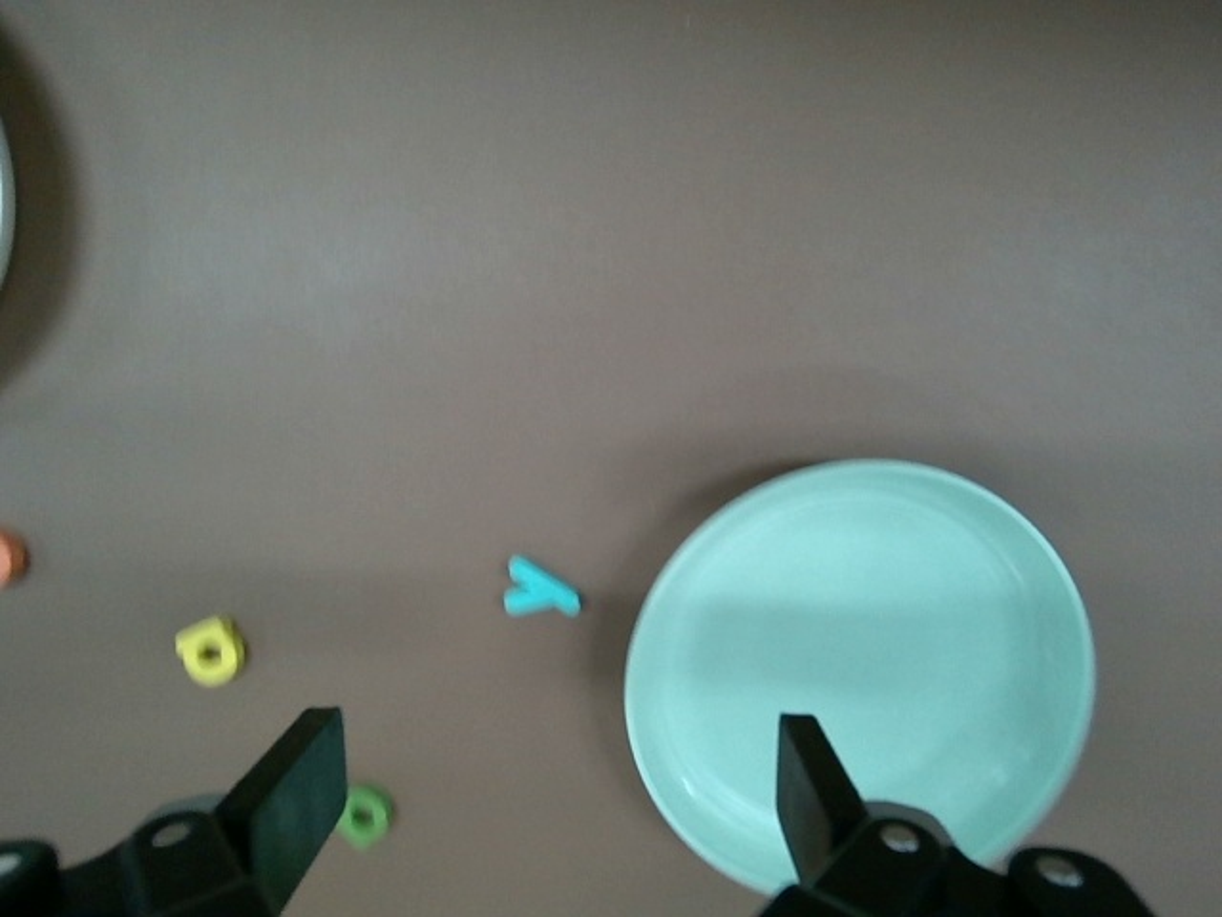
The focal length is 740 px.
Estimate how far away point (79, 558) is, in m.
0.33
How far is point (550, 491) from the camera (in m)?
0.33
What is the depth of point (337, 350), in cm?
31.7
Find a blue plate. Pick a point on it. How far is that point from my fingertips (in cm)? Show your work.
Where the fingertips would meet: pixel (567, 730), depth ≈ 16.4 cm
Blue plate: pixel (884, 600), depth ≈ 32.4 cm
Ahead = object depth − fingertip depth = 32.4 − 16.4 = 16.0 cm
Right of the fingertips ≈ 12.9 cm
Down from the fingertips ≈ 0.2 cm
Distance = √(ahead² + right² + down²) = √(16.0² + 12.9² + 0.2²) = 20.6 cm
